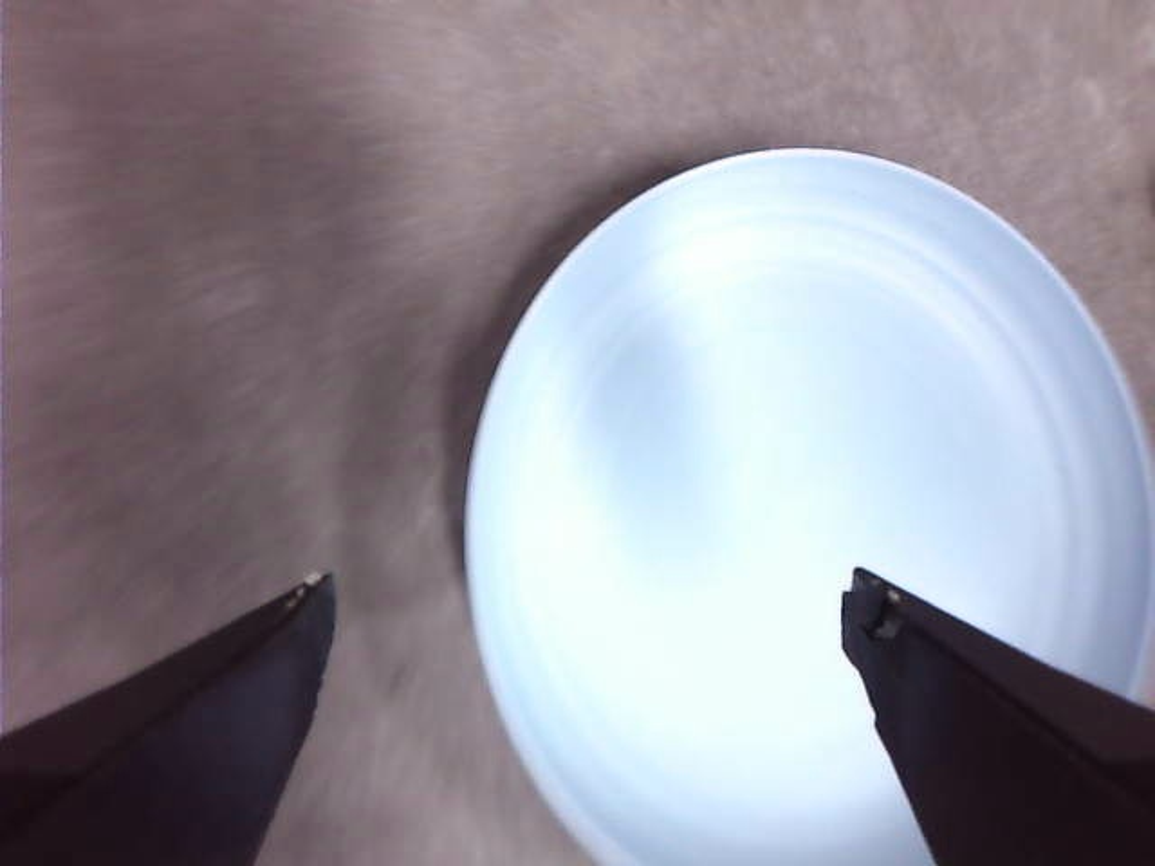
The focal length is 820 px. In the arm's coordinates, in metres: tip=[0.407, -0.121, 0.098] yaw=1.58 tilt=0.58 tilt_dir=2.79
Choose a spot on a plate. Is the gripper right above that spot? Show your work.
Plate: at (813, 524)
Going straight down, the gripper lands at: (519, 593)
Offset right in the image ≈ 0.087 m
Offset up in the image ≈ 0.020 m
Image right, in the arm's axes = (cos(yaw), sin(yaw)) = (cos(1.58), sin(1.58)) = (-0.009, 1.000)
Image up, in the arm's axes = (-sin(yaw), cos(yaw)) = (-1.000, -0.009)
Move = offset right * image right + offset up * image up = 0.087 * (-0.009, 1.000) + 0.020 * (-1.000, -0.009) = (-0.021, 0.087) m
Target = tip + move = (0.407, -0.121) + (-0.021, 0.087) = (0.386, -0.034) m
Distance to move = sqrt((-0.021)^2 + 0.087^2) = 0.089 m
Lined up (within 0.02 m)? 0.089 >= 0.02, so no
